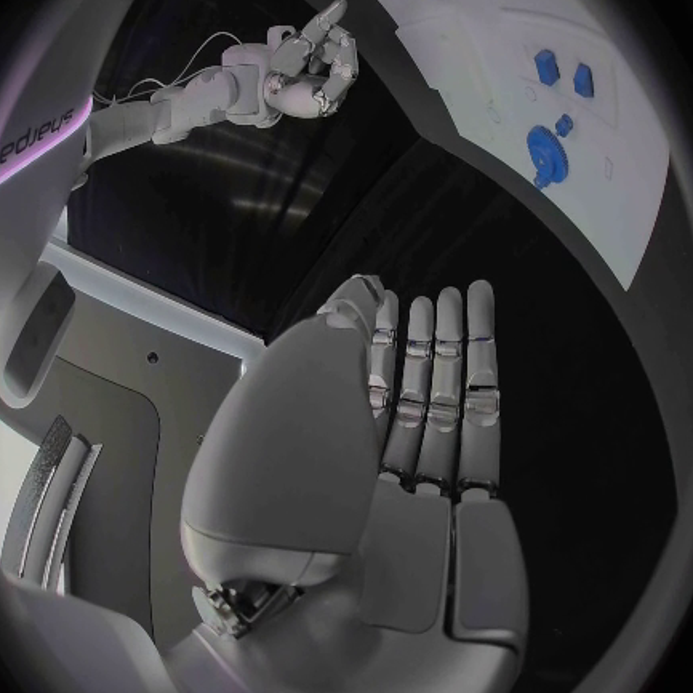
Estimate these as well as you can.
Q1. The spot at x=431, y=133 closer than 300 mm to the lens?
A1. nope

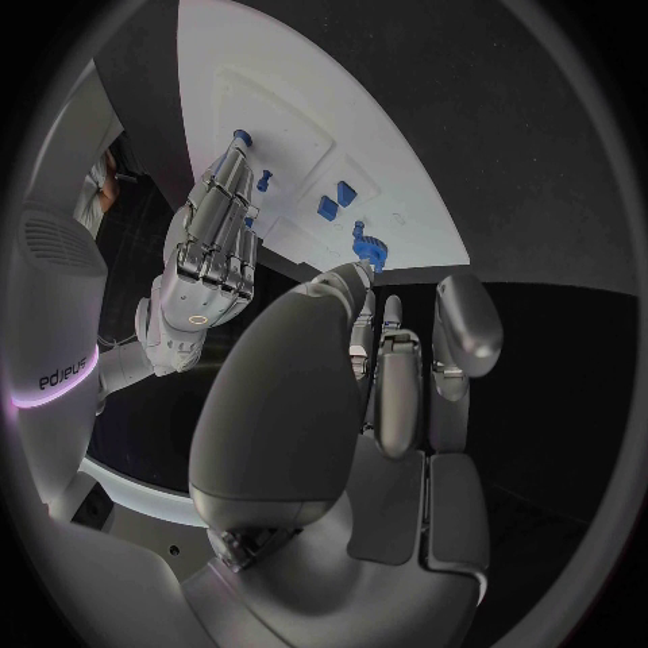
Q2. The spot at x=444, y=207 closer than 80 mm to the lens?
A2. nope

